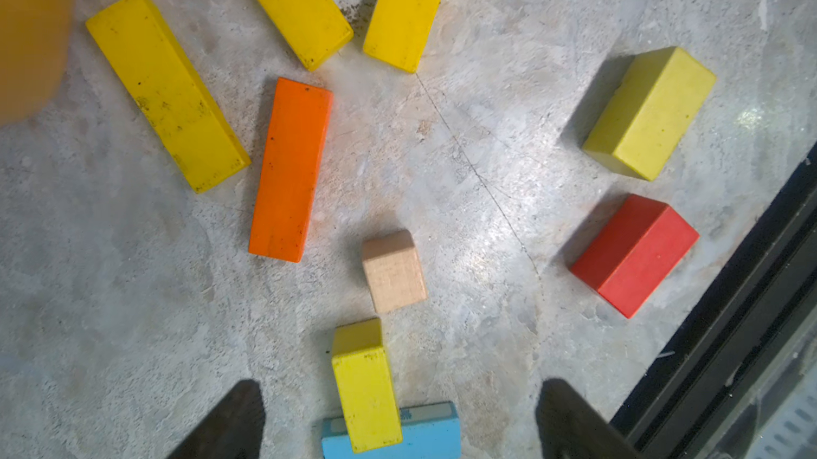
Imagine a barrier running down the left edge of the frame. Which would be nearer to it sideways, the red brick @ (634,254) or the blue block @ (428,444)? -> The blue block.
If the photo were rotated 90 degrees clockwise, which would be further left: the blue block @ (428,444) or the plain wooden cube @ (394,270)? -> The blue block.
Suppose a toss meant for the red brick @ (634,254) hit the plain wooden cube @ (394,270) instead. Did it go wide to the right or left of the target, as seen by the camera? -> Left.
To keep clear of the orange bar @ (290,169), which way should the gripper head, left or right, from the camera's view? -> Right.
